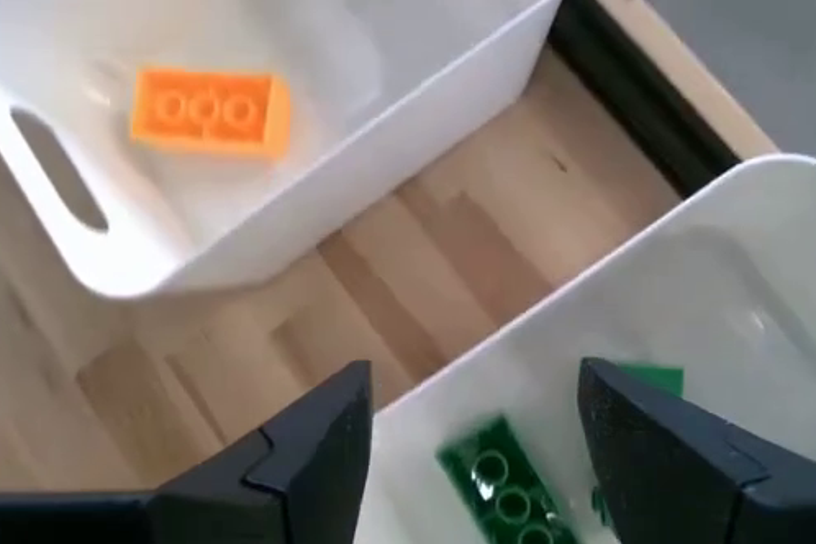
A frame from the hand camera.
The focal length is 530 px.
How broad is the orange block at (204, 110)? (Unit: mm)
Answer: 33 millimetres
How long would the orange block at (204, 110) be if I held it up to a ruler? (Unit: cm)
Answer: 6.7 centimetres
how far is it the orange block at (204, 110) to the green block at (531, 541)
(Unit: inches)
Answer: 9.0 inches
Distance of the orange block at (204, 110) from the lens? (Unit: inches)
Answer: 9.2 inches
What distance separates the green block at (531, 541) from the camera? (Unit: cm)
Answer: 21.1 centimetres
